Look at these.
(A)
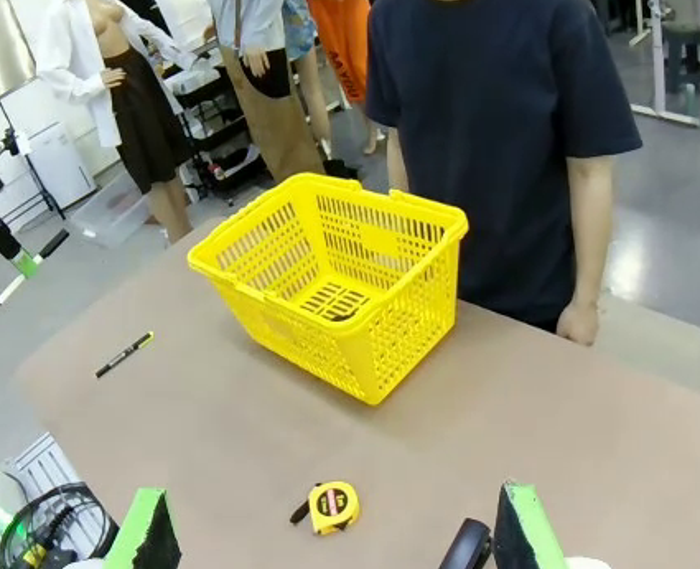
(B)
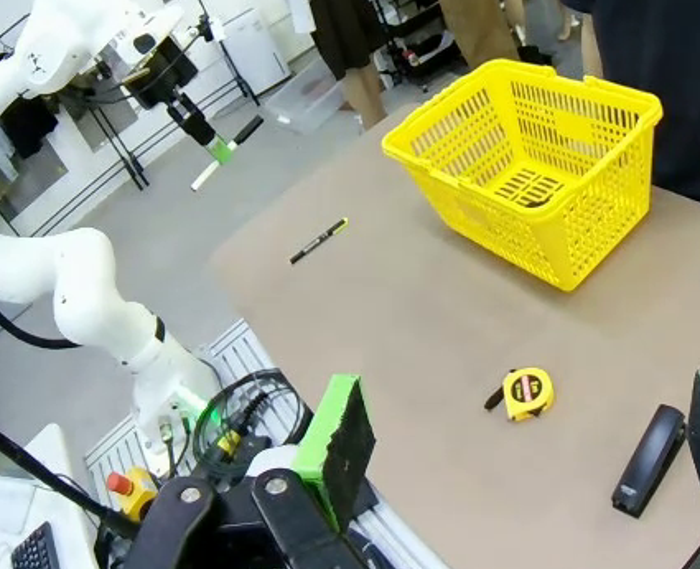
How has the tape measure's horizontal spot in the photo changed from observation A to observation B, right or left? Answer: right
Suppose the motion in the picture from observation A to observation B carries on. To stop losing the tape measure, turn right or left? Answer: right
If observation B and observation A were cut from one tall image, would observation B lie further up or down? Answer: down
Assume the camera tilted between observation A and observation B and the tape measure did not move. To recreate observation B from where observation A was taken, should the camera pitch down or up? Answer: down
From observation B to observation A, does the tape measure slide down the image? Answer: yes
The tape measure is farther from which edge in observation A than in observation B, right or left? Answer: right
